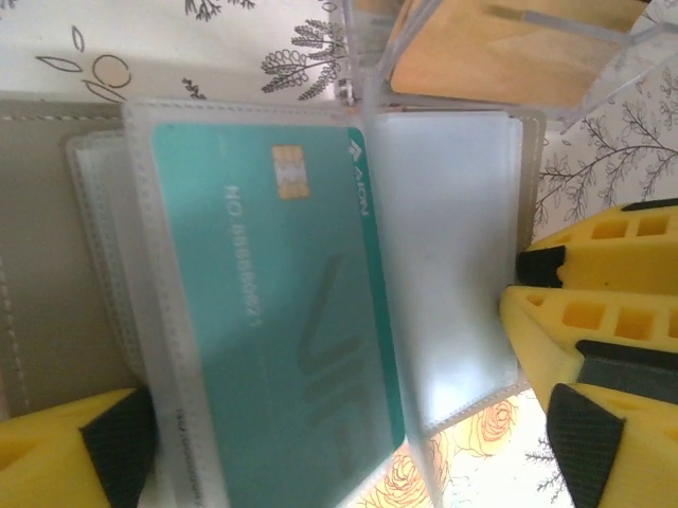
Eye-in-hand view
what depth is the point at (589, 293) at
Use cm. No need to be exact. 12 centimeters.
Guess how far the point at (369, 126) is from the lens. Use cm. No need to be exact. 11 centimeters.
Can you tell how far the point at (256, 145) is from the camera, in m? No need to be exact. 0.09 meters.
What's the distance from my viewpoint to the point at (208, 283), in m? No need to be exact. 0.08 meters.
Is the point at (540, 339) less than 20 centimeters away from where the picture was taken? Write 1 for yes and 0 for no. 1
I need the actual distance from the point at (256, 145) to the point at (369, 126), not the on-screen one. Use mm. 37 millimeters.
